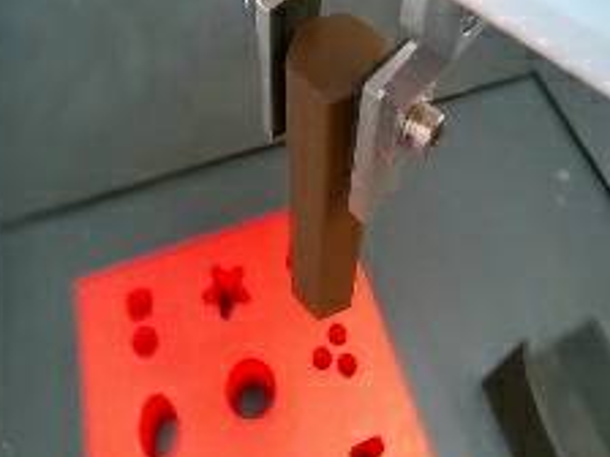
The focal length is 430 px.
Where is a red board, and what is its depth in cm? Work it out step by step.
Pixel: (186, 349)
Endpoints: (84, 414), (408, 393)
Span in pixels = sqrt((408 - 84)^2 + (414 - 393)^2) = 325 px
Physical span: about 23.8 cm
Distance from the camera = focal length * physical span / span in pixels = 430 * 23.8 / 325 = 31.5 cm
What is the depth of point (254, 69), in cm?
44.7
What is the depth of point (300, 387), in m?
0.32
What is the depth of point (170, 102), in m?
0.43
